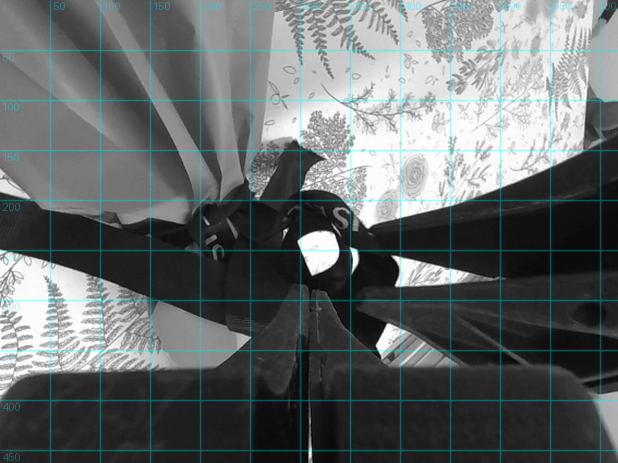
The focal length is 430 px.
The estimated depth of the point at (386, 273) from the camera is 0.179 metres.
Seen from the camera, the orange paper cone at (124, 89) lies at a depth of 0.140 metres.
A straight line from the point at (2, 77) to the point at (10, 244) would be 0.095 metres long.
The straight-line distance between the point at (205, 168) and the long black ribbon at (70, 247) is 0.079 metres.
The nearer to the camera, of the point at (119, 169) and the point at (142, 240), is the point at (119, 169).
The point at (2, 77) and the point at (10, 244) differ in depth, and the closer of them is the point at (2, 77).
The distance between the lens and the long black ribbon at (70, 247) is 0.195 metres.
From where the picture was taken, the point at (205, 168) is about 0.175 metres away.
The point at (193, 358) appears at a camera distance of 0.194 metres.
